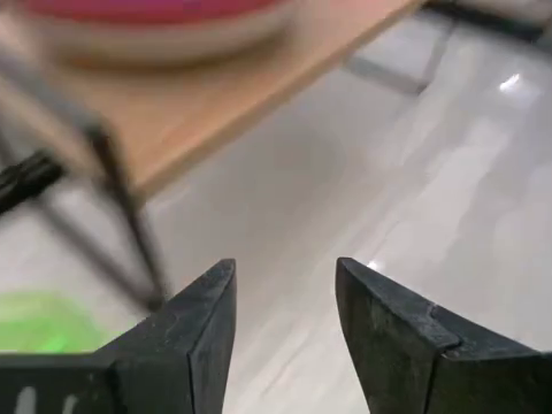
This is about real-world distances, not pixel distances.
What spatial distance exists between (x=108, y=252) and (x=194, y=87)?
0.184 metres

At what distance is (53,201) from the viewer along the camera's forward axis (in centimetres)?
35.2

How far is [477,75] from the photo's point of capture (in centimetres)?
53.1

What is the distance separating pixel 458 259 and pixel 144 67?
0.959 feet

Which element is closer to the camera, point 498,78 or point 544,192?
point 544,192

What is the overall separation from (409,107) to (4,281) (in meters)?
0.469

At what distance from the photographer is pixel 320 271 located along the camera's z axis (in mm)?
317

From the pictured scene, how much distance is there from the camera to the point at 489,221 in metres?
0.361

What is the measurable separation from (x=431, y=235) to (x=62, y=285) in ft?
1.060

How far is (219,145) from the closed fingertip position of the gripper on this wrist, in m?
0.104

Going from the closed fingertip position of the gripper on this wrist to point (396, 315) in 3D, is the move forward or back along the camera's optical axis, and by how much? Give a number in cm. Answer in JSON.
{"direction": "back", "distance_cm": 3.7}

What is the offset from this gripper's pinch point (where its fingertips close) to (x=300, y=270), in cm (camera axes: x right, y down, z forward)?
(1.5, 3.4, 20.7)

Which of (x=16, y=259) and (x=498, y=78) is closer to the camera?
(x=16, y=259)

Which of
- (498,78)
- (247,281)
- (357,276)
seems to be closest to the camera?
(357,276)

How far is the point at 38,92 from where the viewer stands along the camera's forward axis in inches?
5.48

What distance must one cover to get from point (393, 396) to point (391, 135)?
15.65 inches

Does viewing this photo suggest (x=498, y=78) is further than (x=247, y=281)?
Yes

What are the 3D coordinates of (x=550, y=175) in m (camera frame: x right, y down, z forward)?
(0.292, -0.034, 0.407)

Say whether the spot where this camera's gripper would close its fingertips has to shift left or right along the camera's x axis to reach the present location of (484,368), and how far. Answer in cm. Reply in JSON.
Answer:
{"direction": "right", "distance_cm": 2.3}

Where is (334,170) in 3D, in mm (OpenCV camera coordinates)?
(60, -38, 396)

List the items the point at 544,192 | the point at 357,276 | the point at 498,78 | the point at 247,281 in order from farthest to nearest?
the point at 498,78, the point at 544,192, the point at 247,281, the point at 357,276

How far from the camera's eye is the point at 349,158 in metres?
0.408

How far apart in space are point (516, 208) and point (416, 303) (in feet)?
1.194

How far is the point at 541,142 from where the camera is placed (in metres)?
0.443

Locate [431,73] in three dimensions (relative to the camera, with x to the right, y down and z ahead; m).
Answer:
(0.217, -0.188, 0.530)

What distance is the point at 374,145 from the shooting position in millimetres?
424

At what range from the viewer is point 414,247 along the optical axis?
33.7 centimetres
